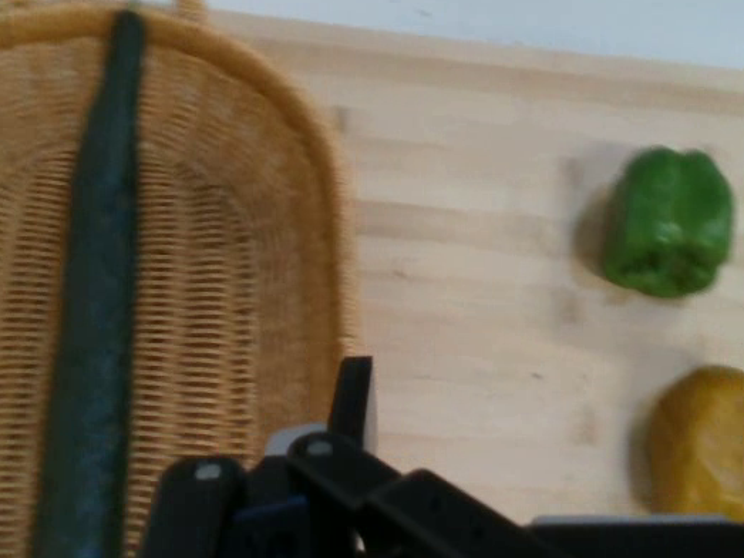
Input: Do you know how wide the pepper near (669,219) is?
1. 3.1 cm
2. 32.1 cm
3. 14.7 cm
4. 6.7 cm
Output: 4
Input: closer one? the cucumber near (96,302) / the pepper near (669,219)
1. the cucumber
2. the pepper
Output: 1
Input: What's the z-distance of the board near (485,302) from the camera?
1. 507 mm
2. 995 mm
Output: 1
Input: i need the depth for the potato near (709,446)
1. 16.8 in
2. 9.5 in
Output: 1
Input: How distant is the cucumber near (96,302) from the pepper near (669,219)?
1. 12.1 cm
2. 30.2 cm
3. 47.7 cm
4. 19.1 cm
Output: 2
